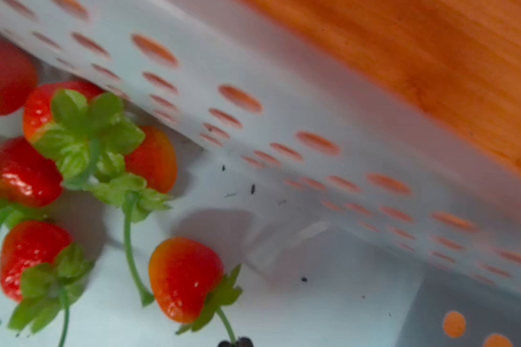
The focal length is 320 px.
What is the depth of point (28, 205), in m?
0.101
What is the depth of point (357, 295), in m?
0.126
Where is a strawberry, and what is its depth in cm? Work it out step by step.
Pixel: (193, 288)
Edge pixels: (149, 279), (238, 296)
Size in pixels = √((238 - 149)² + (296 - 279)²) = 91 px
True size ≈ 3.2 cm
Distance from the camera = focal length · true size / size in pixels = 320 · 3.2 / 91 = 11.3 cm
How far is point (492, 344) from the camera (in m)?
0.097
